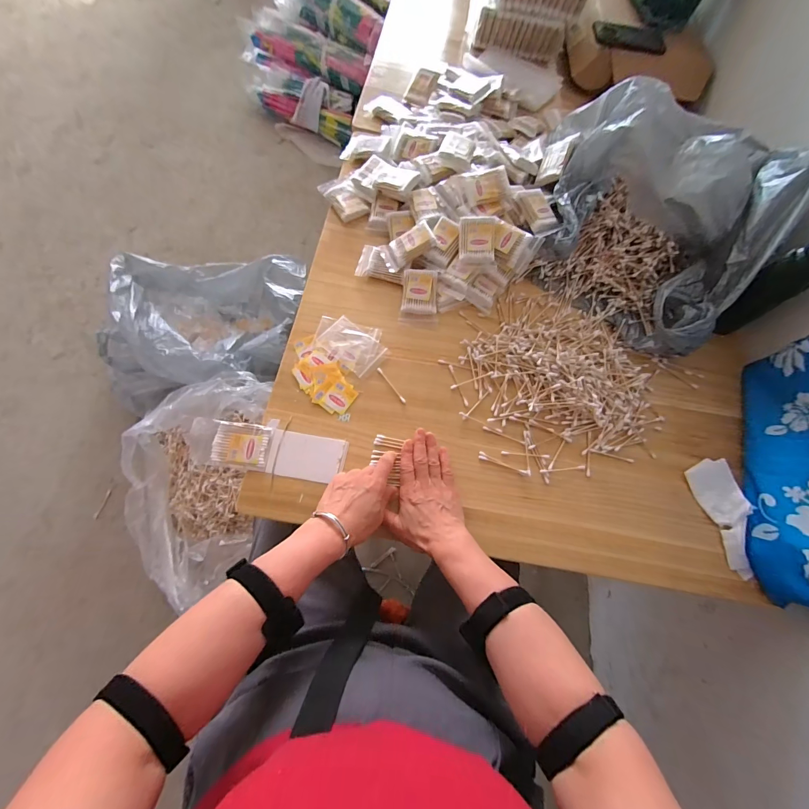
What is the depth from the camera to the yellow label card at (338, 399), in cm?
51.3
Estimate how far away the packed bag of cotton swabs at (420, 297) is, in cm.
56.4
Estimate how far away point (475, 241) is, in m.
0.543
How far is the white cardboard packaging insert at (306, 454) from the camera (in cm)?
48.2
